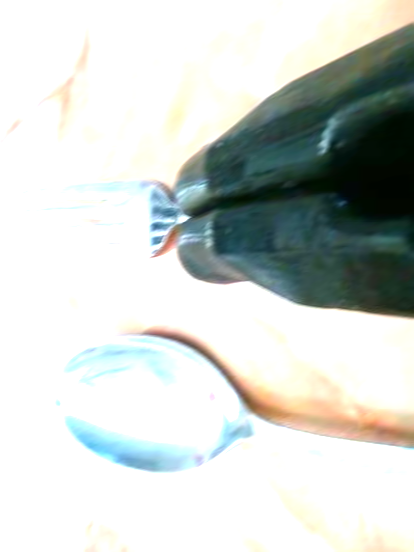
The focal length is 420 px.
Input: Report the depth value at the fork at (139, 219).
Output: approximately 13 centimeters
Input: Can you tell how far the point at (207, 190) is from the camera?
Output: approximately 9 centimeters
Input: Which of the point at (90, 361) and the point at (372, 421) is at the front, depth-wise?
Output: the point at (372, 421)
